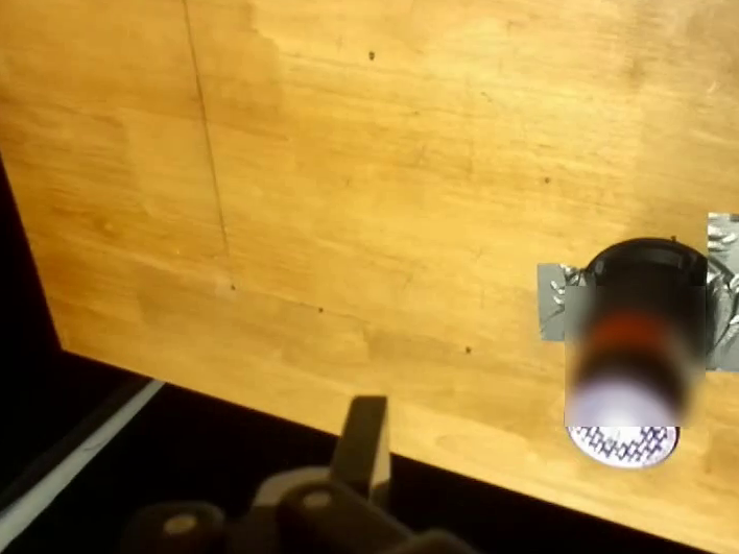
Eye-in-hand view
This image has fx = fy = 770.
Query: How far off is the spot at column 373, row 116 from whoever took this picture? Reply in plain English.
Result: The spot at column 373, row 116 lies at roughly 0.542 m from the camera.
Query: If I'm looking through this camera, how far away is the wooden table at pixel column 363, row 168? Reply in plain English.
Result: The wooden table at pixel column 363, row 168 lies at roughly 0.569 m from the camera.
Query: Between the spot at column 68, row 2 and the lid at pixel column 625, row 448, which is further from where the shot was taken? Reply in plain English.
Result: Between the lid at pixel column 625, row 448 and the spot at column 68, row 2, the greater distance from the camera belongs to the spot at column 68, row 2.
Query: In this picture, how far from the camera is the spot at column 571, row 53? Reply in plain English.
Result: The depth at the spot at column 571, row 53 is 0.460 m.
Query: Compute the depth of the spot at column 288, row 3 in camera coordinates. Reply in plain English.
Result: The spot at column 288, row 3 is at a depth of 0.526 m.
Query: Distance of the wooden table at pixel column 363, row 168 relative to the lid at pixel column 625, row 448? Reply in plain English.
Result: The distance from the lid at pixel column 625, row 448 to the wooden table at pixel column 363, row 168 is 0.273 m.
